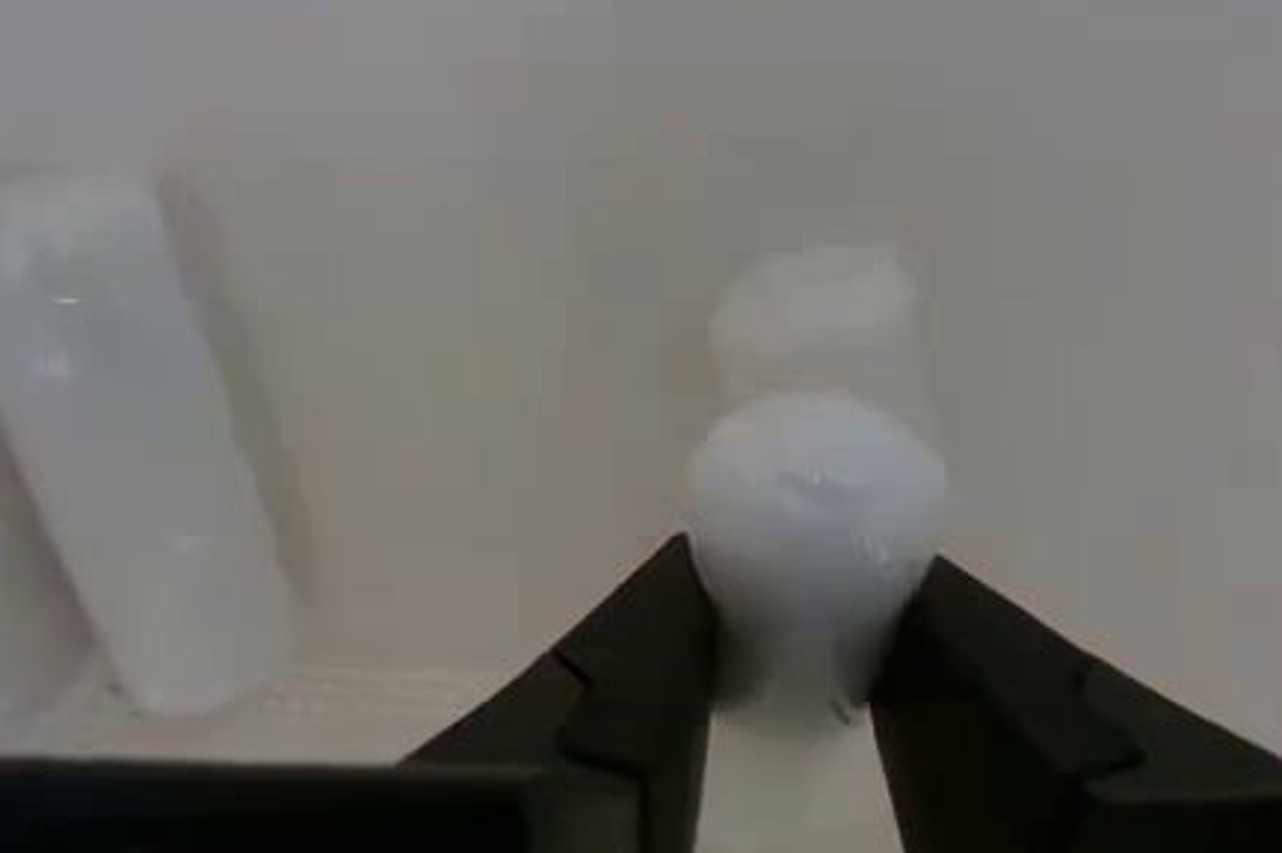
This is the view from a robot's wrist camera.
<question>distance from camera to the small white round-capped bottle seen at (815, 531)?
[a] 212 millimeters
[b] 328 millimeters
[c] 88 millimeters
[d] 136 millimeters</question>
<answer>c</answer>
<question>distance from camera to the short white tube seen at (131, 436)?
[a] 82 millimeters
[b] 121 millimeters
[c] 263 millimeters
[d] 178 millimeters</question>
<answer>b</answer>
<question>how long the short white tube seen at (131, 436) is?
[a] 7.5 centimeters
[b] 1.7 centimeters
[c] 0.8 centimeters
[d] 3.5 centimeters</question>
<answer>a</answer>
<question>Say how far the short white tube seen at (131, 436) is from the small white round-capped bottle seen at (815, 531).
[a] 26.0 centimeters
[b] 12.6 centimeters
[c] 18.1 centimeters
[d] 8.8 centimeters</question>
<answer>d</answer>
